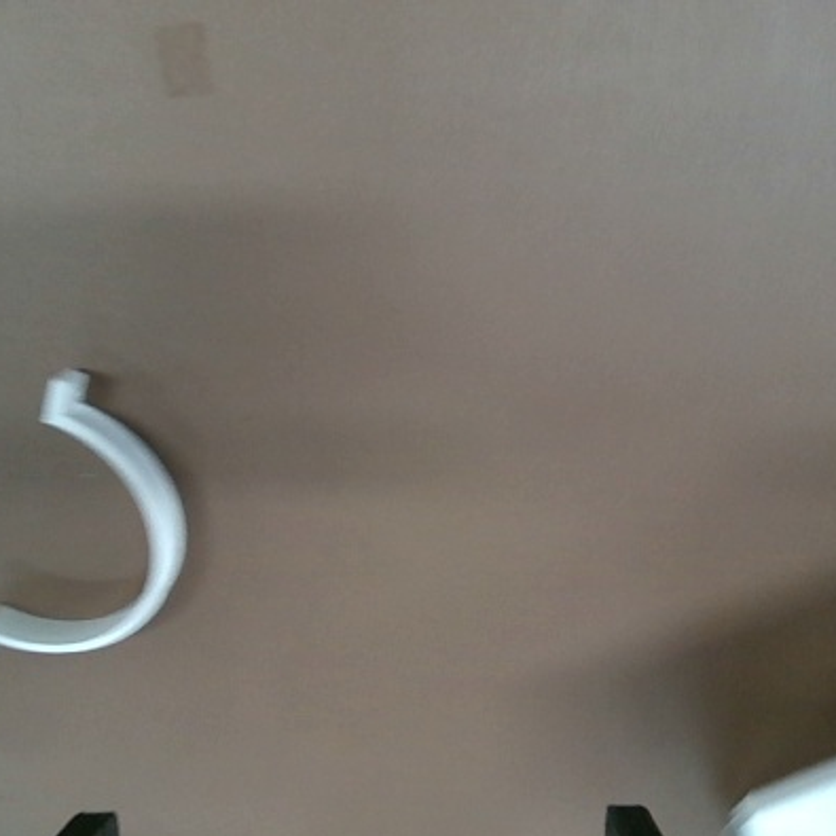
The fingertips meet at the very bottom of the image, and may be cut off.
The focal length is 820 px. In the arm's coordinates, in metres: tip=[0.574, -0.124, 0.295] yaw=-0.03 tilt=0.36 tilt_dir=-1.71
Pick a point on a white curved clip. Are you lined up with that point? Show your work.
White curved clip: at (66, 411)
Going straight down, the gripper lands at: (421, 388)
Offset right in the picture ≈ -0.190 m
Offset up in the picture ≈ -0.009 m
Picture right, in the arm's axes = (cos(yaw), sin(yaw)) = (cos(-0.03), sin(-0.03)) = (1.000, -0.030)
Picture up, in the arm's axes = (-sin(yaw), cos(yaw)) = (0.030, 1.000)
Move = offset right × picture right + offset up × picture up = -0.190 × (1.000, -0.030) + (-0.009) × (0.030, 1.000) = (-0.190, -0.003) m
Target = tip + move = (0.574, -0.124) + (-0.190, -0.003) = (0.384, -0.127) m
Length of the move = √((-0.190)² + (-0.003)²) = 0.190 m
Lined up (within 0.02 m)? 0.190 ≥ 0.02, so no
